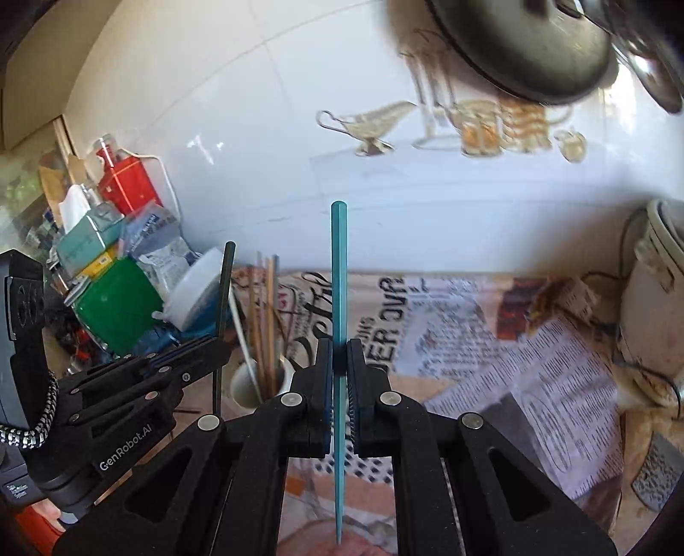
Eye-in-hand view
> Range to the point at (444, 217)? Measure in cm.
35.2 centimeters.
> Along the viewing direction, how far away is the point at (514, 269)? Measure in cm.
35.4 centimeters.
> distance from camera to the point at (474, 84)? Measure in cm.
21.2 centimeters.
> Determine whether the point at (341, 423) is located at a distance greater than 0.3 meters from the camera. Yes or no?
No.
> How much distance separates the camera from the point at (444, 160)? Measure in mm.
296 millimeters.
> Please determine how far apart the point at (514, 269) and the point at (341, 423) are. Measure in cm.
38.4 centimeters.
